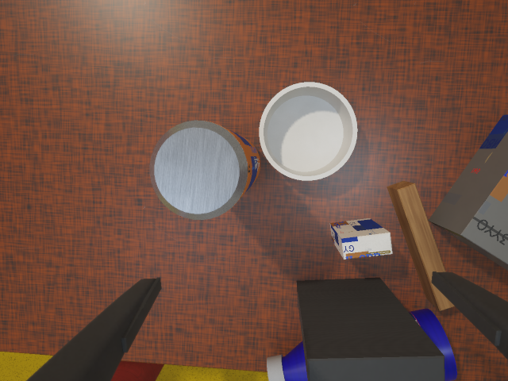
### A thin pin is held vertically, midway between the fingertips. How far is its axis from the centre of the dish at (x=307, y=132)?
Approximately 2.5 inches

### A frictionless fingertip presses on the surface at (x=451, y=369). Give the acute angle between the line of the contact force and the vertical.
Approximately 12°

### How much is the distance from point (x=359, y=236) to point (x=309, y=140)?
Approximately 3.8 inches

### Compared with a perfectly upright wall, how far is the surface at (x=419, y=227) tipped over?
Approximately 90°

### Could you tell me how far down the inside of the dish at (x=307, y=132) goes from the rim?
Approximately 1.1 inches

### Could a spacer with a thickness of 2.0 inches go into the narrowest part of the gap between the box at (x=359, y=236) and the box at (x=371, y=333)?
Nope

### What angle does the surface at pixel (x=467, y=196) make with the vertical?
Approximately 0°

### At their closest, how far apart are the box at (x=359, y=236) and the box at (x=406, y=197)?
Approximately 0.9 inches

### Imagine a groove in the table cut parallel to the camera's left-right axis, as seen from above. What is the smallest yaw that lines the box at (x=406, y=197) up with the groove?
Approximately 69°

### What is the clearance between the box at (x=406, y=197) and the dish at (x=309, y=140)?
Approximately 1.8 inches

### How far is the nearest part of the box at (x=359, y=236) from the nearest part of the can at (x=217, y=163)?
Approximately 3.0 inches

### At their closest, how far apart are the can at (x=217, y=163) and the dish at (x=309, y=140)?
Approximately 0.2 inches

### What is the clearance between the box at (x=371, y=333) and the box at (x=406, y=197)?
Approximately 1.3 inches

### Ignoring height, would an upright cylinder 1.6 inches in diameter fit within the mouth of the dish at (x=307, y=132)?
Yep

